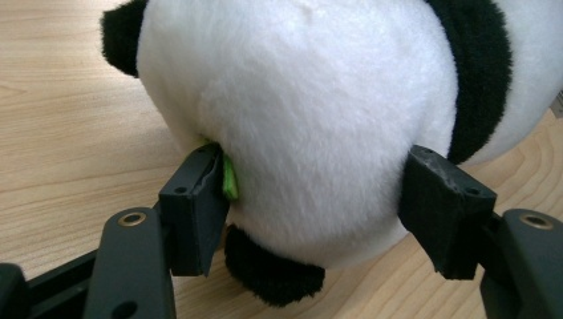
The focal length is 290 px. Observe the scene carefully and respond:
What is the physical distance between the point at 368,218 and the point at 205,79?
6.2cm

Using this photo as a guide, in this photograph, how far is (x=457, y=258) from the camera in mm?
70

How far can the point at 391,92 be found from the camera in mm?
80

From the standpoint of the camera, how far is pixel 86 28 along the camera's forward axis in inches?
7.93

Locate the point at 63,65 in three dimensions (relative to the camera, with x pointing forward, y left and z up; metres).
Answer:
(0.173, 0.133, 0.057)

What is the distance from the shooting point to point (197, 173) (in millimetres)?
75

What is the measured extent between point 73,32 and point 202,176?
193mm

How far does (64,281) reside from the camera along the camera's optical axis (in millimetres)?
61

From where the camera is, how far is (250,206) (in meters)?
0.086

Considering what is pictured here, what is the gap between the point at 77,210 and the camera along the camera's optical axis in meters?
0.125

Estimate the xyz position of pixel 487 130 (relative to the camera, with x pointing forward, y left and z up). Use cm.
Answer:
(12.7, -9.2, 1.3)

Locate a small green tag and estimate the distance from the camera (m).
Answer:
(229,178), 0.083 m

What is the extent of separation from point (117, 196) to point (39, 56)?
0.111m

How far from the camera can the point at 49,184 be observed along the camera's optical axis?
12.8 cm

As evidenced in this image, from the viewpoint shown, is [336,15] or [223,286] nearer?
[336,15]

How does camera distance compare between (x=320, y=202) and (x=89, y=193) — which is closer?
(x=320, y=202)

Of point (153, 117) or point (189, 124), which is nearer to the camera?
point (189, 124)

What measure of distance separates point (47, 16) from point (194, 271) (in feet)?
0.738
